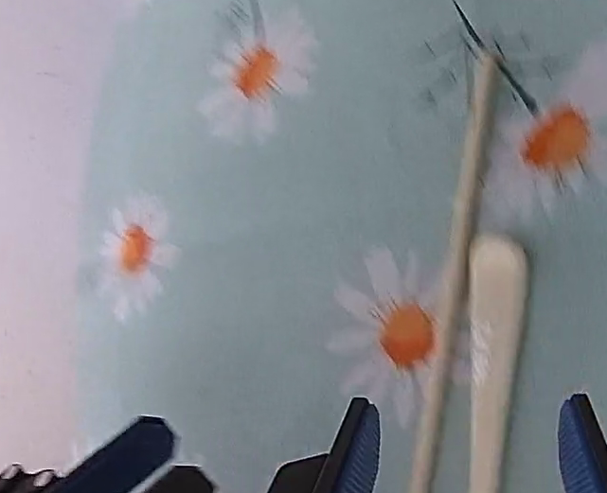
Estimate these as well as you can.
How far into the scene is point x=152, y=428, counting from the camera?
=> about 7.2 inches
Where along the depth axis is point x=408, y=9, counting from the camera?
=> about 8.0 inches
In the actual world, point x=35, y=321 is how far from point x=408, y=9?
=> about 55.3 inches
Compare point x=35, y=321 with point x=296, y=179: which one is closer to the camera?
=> point x=296, y=179
